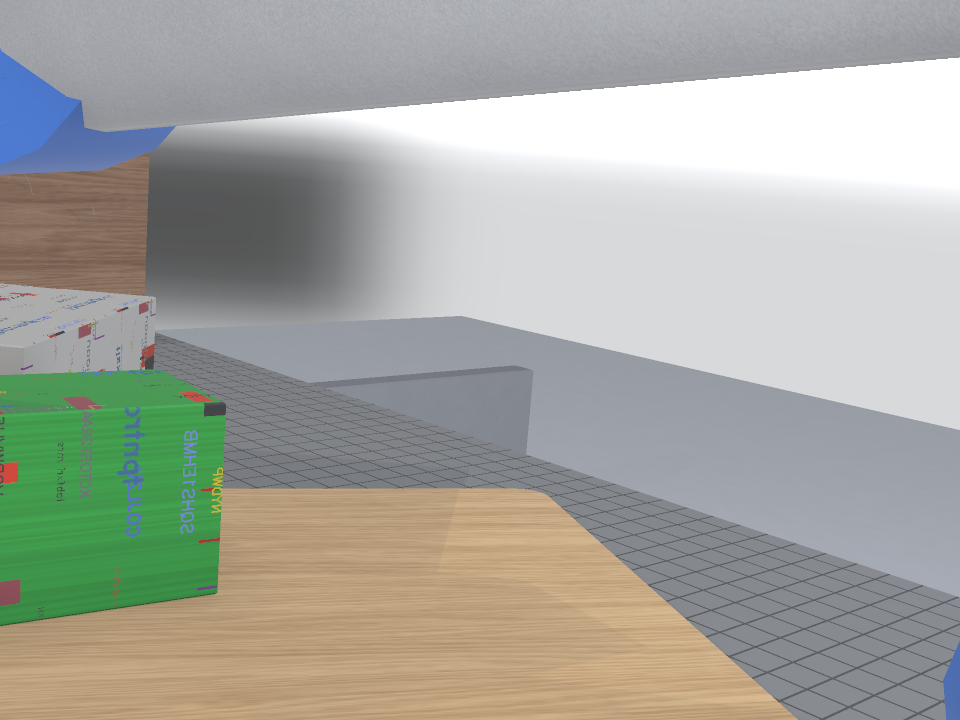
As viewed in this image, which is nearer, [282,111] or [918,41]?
[918,41]

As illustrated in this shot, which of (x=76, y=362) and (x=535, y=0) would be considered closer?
(x=535, y=0)

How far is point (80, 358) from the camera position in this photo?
583 mm

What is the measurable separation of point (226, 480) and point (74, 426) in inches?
8.40

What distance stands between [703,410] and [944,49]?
4.636 m

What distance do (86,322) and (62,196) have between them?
517 mm

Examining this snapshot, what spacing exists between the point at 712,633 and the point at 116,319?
32.9cm

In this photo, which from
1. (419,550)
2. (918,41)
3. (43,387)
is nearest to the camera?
(918,41)

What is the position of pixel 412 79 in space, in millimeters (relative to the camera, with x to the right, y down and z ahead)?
(-12, -51, 229)

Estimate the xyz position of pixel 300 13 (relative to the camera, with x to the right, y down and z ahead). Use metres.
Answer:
(-0.032, -0.062, 0.226)

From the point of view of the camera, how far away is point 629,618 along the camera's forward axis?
507mm

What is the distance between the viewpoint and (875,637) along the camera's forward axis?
0.511m

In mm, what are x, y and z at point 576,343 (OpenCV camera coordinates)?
(472, -81, 6142)

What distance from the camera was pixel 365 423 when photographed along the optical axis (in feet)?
2.678

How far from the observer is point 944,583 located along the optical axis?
293.4 cm

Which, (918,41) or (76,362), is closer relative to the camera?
(918,41)

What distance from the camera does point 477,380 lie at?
9.016 feet

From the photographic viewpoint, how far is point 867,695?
0.454 metres

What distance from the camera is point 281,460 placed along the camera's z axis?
70.9 centimetres

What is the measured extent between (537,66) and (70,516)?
1.017 ft

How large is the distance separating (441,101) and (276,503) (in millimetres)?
408

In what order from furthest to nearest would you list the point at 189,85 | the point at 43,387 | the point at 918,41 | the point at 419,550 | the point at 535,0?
the point at 419,550 > the point at 43,387 > the point at 189,85 > the point at 535,0 > the point at 918,41

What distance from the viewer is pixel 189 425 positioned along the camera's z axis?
0.476 meters
